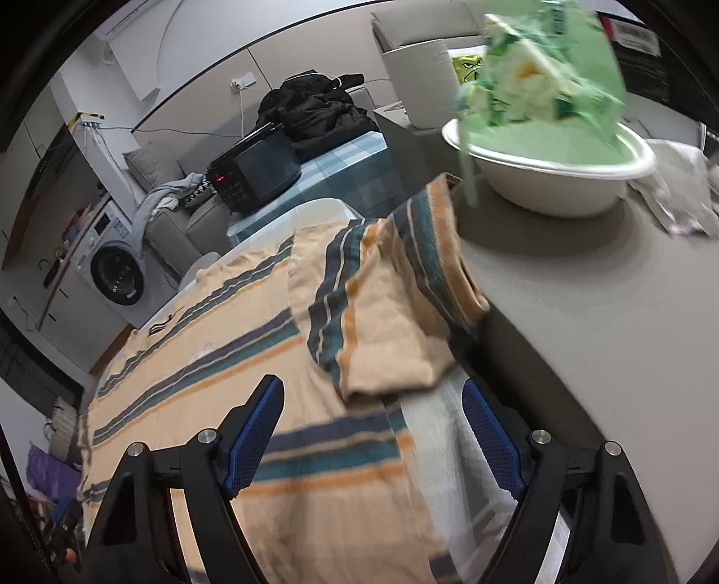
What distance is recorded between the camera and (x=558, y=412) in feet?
0.308

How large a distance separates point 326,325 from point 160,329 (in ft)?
1.014

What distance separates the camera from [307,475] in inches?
5.71

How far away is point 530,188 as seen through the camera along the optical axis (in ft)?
0.378

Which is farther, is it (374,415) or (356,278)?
(356,278)

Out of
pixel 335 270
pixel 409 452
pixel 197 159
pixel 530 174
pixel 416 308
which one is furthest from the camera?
pixel 197 159

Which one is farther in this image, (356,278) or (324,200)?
(324,200)

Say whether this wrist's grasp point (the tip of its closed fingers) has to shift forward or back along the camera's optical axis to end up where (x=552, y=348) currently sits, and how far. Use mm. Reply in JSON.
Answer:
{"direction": "back", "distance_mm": 36}

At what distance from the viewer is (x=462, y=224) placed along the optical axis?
0.509 feet

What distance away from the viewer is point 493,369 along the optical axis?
14.4 centimetres

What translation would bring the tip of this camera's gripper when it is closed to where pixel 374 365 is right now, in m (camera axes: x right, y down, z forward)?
(0.001, -0.002, 0.043)

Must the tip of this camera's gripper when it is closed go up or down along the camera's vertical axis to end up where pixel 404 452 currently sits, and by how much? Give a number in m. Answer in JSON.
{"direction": "down", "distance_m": 0.041}

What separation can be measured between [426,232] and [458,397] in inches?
3.77

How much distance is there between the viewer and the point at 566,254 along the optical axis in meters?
0.115

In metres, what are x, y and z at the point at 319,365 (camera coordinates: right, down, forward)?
(-0.037, 0.038, 0.193)

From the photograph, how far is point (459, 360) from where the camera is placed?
16.0cm

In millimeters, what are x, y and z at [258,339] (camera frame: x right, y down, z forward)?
(-101, 26, 233)

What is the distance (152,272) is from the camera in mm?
1498

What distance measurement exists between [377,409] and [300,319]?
0.106 metres

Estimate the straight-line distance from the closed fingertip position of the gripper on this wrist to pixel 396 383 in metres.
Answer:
0.036

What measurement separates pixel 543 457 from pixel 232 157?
928 millimetres

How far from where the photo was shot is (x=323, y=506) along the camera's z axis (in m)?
0.130

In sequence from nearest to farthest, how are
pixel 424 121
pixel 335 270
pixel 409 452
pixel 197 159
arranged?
1. pixel 409 452
2. pixel 335 270
3. pixel 424 121
4. pixel 197 159

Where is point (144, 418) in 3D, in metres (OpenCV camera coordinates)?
(-0.274, 0.129, 0.230)

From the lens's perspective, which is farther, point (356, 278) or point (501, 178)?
point (356, 278)

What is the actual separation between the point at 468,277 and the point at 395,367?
0.072m
